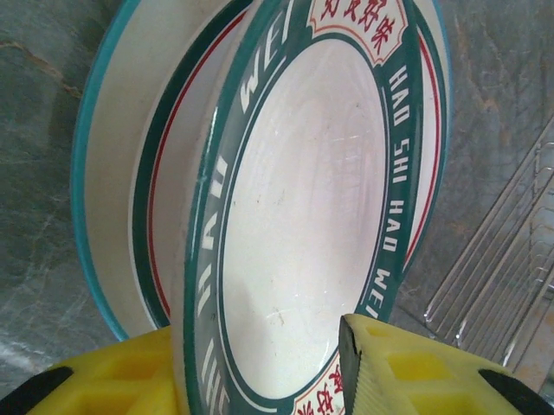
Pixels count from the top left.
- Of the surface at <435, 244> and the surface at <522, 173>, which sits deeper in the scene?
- That would be the surface at <522, 173>.
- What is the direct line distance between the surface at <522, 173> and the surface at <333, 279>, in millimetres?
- Close to 341 mm.
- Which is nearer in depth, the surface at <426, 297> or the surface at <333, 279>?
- The closer one is the surface at <333, 279>.
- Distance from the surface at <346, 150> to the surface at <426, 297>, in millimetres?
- Just about 214 mm.
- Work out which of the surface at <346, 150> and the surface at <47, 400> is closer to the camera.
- Closer: the surface at <47, 400>
